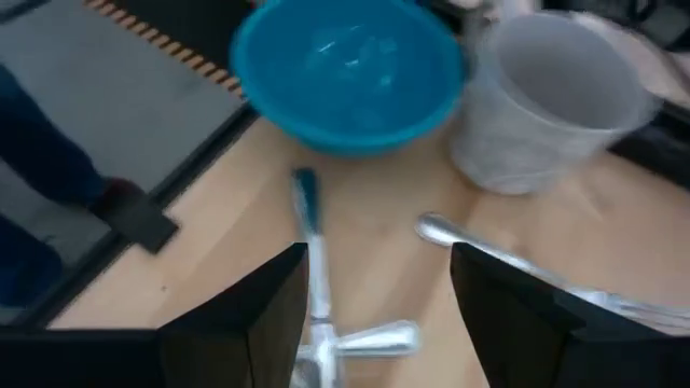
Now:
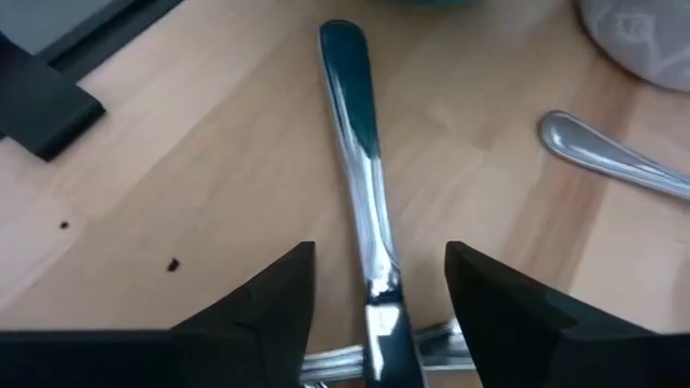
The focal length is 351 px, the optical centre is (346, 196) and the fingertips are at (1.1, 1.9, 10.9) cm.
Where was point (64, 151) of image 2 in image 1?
[161, 249]
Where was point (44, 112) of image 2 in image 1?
[151, 230]
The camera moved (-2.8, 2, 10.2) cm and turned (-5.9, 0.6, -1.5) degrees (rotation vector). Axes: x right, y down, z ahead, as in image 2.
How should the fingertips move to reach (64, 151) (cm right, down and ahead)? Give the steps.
In image 1: (161, 249)
Lens distortion: small
Corrected for the turn = (161, 249) rotated by (5.9, -0.6, 1.5) degrees = (157, 208)
Shift in x = 157 - 64 = 93 px
Pixels from centre = 157 - 346 = -189 px
Depth = (focal length · move right - pixels from centre · move ahead) / shift = (351 · (-2.8) - (-189) · 10.2) / 93 = (-982.8 - (-1927.8)) / 93 = 945 / 93 = 10.2 cm
Right of the camera ≈ -8.4 cm
Down from the camera ≈ -1.3 cm
From the fingertips = (right, down, depth) - fingertips = (-8.4, -1.3, 10.2) - (1.1, 1.9, 10.9) = (-9.5, -3.2, -0.7) cm
Between the fingers? no
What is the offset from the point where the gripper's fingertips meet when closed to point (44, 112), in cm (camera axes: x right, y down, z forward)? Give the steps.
In image 1: (151, 230)
Lens distortion: small
Corrected for the turn = (151, 230) rotated by (5.9, -0.6, 1.5) degrees = (147, 189)
Shift in x = 147 - 44 = 103 px
Pixels from centre = 147 - 346 = -199 px
Depth = (focal length · move right - pixels from centre · move ahead) / shift = (351 · (-2.8) - (-199) · 10.2) / 103 = (-982.8 - (-2029.8)) / 103 = 1047 / 103 = 10.2 cm
Right of the camera = (x - centre x) · depth / focal length = (44 - 346) · 10.2 / 351 = -8.8 cm
Down from the camera = (y - centre y) · depth / focal length = (112 - 196) · 10.2 / 351 = -2.4 cm
From the fingertips = (right, down, depth) - fingertips = (-8.8, -2.4, 10.2) - (1.1, 1.9, 10.9) = (-9.9, -4.3, -0.7) cm
Between the fingers? no
